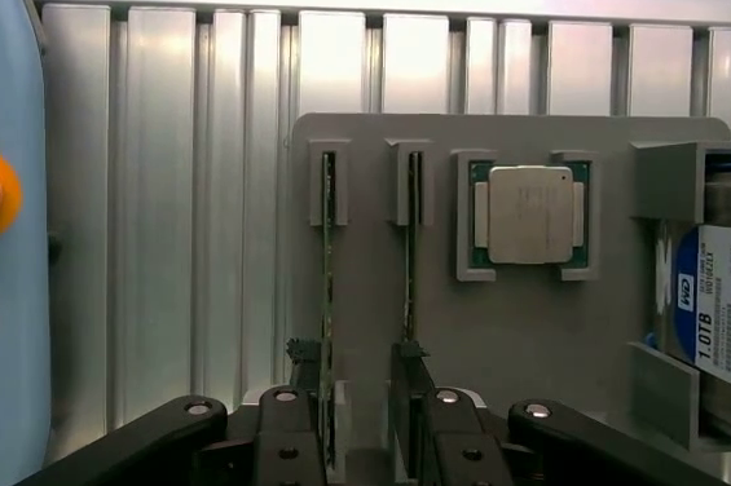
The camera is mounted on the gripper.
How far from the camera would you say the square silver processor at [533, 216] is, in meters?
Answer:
0.22 m from the camera.
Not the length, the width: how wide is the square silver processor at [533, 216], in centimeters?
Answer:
The square silver processor at [533, 216]: about 4 cm.
